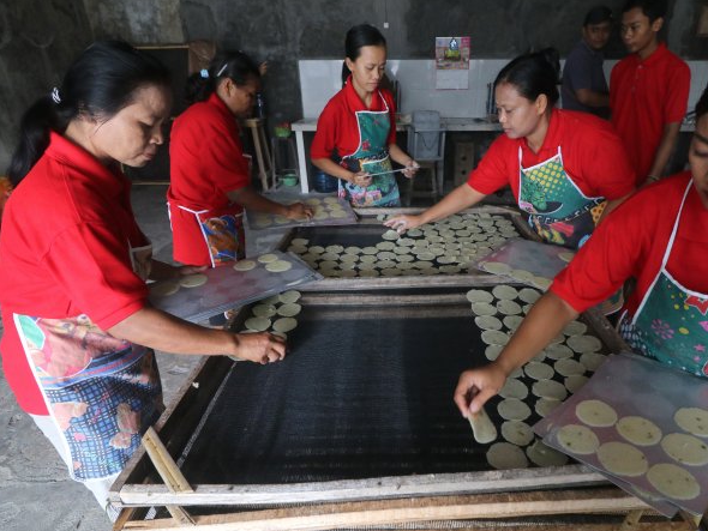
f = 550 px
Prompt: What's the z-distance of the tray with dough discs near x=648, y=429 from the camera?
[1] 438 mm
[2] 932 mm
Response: [2]

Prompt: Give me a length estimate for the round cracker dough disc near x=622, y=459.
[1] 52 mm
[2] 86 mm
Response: [2]

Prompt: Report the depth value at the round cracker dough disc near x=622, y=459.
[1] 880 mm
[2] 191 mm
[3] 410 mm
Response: [1]

